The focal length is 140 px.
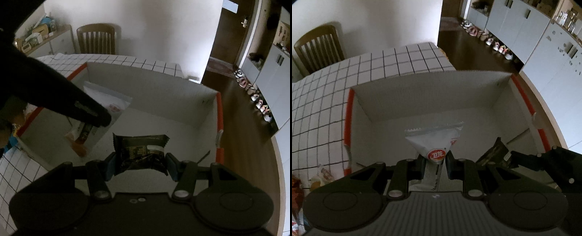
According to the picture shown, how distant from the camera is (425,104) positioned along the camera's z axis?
0.815ft

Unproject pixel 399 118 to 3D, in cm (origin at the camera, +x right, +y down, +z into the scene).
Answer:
(-7.3, -0.6, 26.7)

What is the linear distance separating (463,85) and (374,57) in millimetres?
298

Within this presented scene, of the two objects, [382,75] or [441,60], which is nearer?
[382,75]

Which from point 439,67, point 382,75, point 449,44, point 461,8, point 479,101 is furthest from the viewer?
point 461,8

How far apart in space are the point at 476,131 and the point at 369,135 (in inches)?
8.24

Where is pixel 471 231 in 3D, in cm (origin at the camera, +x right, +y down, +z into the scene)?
(1.4, 4.2, 3.8)

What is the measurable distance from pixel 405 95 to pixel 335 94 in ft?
0.74

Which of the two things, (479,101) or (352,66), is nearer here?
(479,101)

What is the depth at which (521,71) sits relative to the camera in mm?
1515

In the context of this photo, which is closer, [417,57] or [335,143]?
[335,143]

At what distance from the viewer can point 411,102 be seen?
23.5 centimetres

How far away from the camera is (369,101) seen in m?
0.20

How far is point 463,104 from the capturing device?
0.908ft

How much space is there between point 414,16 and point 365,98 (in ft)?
3.18

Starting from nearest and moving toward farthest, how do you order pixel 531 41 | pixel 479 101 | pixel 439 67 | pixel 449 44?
pixel 479 101
pixel 439 67
pixel 531 41
pixel 449 44

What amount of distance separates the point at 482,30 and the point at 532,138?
245.2 centimetres

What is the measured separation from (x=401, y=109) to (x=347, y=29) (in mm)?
961

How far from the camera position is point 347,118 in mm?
148

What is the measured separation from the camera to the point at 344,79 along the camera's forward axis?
0.31 m

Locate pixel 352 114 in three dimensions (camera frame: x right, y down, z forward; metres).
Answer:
(-0.111, -0.009, 0.156)

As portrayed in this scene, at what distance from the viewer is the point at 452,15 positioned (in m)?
2.20

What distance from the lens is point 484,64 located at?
5.218 feet
